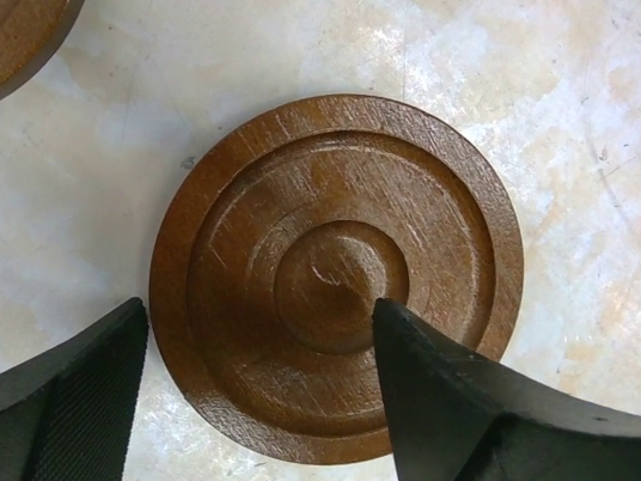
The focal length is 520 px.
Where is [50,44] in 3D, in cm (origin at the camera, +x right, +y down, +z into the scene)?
(-6.9, -5.0, 12.5)

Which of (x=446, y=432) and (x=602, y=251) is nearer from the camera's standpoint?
(x=446, y=432)

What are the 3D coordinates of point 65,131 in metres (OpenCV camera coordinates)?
(-0.070, -0.030, 0.135)

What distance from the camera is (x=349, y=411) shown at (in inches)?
6.26

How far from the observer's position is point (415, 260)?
0.16 meters

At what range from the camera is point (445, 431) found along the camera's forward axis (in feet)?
0.31

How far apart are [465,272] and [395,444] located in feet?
0.19

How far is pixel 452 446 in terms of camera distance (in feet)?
0.30

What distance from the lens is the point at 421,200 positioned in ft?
0.50

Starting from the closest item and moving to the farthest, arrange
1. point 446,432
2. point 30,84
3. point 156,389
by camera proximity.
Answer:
point 446,432
point 30,84
point 156,389

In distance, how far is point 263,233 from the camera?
0.474 ft

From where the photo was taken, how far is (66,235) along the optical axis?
14.0 cm

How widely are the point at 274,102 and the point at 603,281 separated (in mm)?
123

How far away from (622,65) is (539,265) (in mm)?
65

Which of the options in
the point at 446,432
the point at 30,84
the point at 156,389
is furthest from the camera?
the point at 156,389

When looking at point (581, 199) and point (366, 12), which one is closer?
point (366, 12)

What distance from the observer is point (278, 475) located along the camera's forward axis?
0.551ft

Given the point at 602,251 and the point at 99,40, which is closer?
the point at 99,40

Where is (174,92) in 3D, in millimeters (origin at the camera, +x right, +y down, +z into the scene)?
(-41, -41, 139)

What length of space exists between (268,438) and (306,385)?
0.02 meters

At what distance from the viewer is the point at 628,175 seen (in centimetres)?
17.5

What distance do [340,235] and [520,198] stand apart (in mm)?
60

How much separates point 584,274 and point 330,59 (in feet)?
0.35
